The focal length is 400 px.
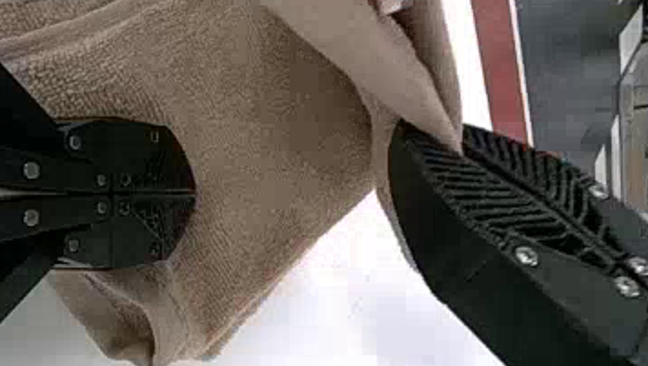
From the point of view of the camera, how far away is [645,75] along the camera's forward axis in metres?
6.271

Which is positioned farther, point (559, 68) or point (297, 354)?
point (559, 68)

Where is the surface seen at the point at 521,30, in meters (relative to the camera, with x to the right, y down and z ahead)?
(1.395, -1.080, 2.786)

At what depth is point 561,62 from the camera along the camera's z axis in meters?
3.506

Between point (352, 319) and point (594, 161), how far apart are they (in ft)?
17.131

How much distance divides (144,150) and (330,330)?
23.4cm

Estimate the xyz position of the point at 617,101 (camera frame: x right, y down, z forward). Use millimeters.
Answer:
(4001, -1115, 5322)

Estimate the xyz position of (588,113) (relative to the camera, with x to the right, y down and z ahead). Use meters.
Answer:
(2.890, -0.755, 4.271)

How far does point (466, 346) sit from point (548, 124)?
3381 mm

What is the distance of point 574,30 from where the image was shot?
372.8cm

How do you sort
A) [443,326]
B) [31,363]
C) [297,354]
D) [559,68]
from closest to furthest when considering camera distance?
[31,363] → [297,354] → [443,326] → [559,68]

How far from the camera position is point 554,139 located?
3437 mm

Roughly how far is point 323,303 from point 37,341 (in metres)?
0.196

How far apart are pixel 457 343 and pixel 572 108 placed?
4138mm

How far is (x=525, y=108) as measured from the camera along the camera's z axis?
2.905m

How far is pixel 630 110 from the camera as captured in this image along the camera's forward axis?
5.595 m

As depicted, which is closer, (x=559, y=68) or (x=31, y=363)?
(x=31, y=363)

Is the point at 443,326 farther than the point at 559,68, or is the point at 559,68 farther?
the point at 559,68

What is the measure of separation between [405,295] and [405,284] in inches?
0.44

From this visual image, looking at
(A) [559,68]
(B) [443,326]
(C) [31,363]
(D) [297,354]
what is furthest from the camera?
(A) [559,68]

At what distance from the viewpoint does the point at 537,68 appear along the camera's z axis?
306.1cm

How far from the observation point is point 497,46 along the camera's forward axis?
8.284ft

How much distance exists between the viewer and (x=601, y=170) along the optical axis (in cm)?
475.6
